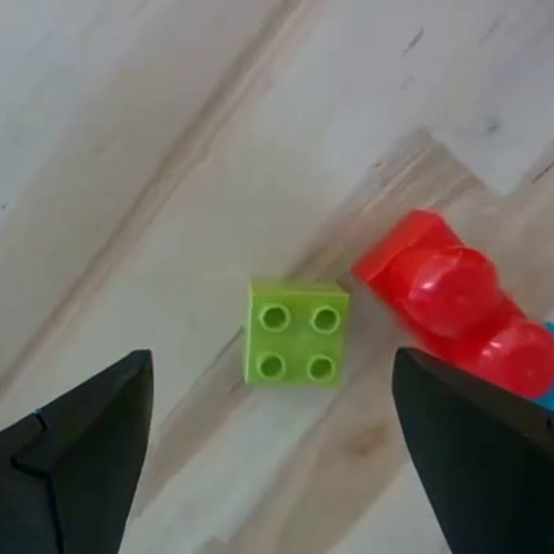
The real-world width of the small lime-green studded plastic brick is close to 3.2cm.
